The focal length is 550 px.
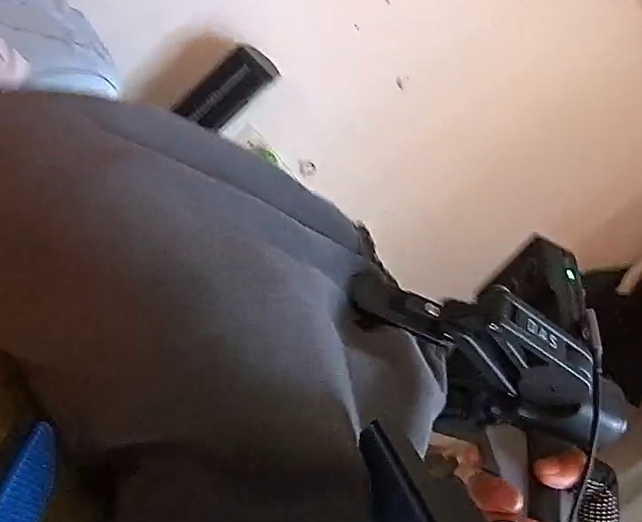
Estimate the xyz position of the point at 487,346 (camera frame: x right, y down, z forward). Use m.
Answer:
(0.083, 0.040, 0.261)

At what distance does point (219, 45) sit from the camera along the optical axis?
1.651m

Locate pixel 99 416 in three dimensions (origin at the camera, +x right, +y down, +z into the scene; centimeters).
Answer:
(-4.6, 3.3, 10.7)

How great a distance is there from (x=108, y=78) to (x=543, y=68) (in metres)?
1.383

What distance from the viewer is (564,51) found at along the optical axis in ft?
5.145

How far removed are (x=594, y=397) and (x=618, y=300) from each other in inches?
55.58

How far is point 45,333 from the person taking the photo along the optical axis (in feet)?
0.357

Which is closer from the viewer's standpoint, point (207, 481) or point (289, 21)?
point (207, 481)

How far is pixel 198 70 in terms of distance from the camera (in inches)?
65.68

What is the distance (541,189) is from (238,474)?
5.683ft

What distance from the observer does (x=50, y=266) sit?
110 millimetres

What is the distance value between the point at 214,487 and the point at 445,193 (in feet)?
5.418

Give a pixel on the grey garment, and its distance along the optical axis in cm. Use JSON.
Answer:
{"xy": [192, 326], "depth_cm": 11.3}

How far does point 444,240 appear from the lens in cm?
170.9

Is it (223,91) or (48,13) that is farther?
(223,91)

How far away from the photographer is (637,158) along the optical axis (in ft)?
5.258

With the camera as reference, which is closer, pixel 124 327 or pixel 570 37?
pixel 124 327

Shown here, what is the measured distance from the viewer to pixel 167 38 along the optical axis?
1657mm
